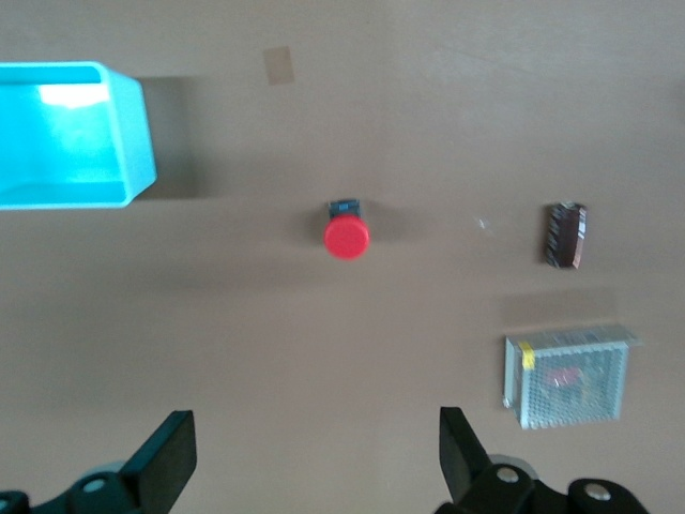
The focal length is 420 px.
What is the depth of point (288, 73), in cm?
36.8
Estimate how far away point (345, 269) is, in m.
0.432
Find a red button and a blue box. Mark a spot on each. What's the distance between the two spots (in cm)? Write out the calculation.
Red button: at (346, 236), depth ≈ 34.6 cm
Blue box: at (75, 131), depth ≈ 38.2 cm
Difference across the image ≈ 27.1 cm
Depth difference = 38.2 - 34.6 = 3.6 cm
Distance = sqrt(difference across the image^2 + depth difference^2) = sqrt(27.1^2 + 3.6^2) = 27.3 cm
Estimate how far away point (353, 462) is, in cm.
52.1
